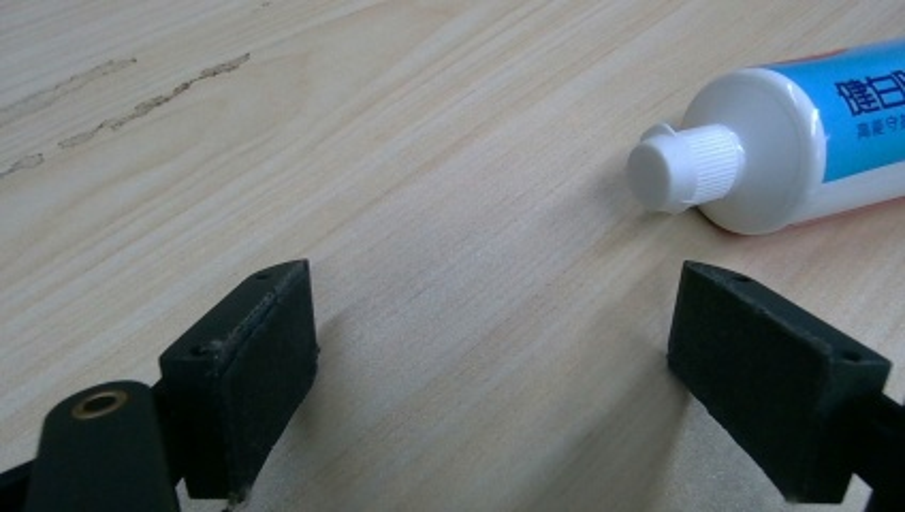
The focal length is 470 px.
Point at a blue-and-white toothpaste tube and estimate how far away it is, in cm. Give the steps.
Pixel: (784, 154)
Edge pixels: (757, 66), (789, 225)
Size in the image = √((789 - 757)² + (225 - 66)²) = 162 px
Actual size ≈ 3.5 cm
Distance = focal length · actual size / size in the image = 470 · 3.5 / 162 = 10.2 cm
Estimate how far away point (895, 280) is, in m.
0.113
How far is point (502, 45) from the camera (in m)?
0.154
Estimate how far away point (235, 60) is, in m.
0.151
